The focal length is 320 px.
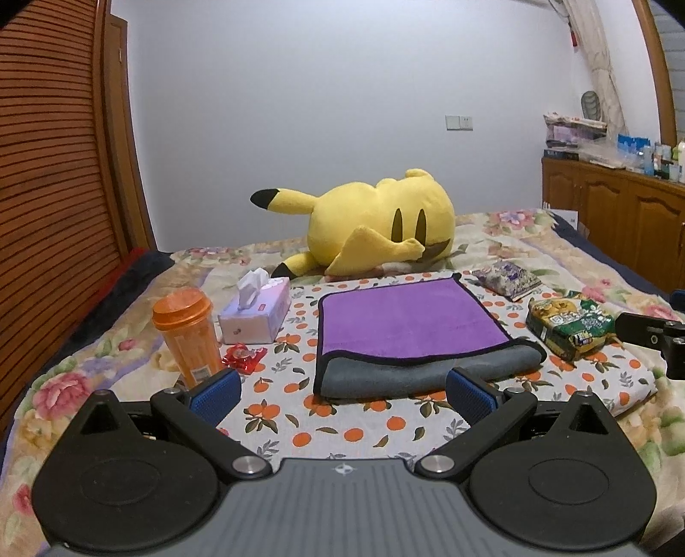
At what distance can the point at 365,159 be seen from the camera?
1.66 m

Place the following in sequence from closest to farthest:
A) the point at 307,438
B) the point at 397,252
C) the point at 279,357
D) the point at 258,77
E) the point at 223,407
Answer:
the point at 223,407 → the point at 307,438 → the point at 279,357 → the point at 397,252 → the point at 258,77

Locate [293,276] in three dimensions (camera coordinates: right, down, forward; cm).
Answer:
(-13.3, -5.3, 81.3)

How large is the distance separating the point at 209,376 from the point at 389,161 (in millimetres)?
1605

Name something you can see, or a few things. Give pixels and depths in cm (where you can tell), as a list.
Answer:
- yellow plush toy (377, 231)
- tissue box (257, 315): 48.4 cm
- red wrapper (242, 355): 45.4 cm
- orange cup (186, 334): 34.4 cm
- purple towel (407, 319): 52.1 cm
- orange-print cloth (343, 420): 34.0 cm

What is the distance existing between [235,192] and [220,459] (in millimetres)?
1869

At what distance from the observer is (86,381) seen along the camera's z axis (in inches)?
14.99

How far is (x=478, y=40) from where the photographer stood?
4.358 feet

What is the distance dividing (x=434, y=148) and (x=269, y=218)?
3.418ft

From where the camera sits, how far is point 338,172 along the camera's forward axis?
1687mm

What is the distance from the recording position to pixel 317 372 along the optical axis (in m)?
0.37

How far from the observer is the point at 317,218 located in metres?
0.75

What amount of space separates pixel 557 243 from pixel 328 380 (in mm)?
884

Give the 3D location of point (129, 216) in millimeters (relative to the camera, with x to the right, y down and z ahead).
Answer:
(-686, -255, 816)

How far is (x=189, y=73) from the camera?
1.37 m

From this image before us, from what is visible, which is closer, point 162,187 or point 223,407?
point 223,407

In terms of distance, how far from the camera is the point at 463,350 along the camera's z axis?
0.43 metres

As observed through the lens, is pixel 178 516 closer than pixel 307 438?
Yes
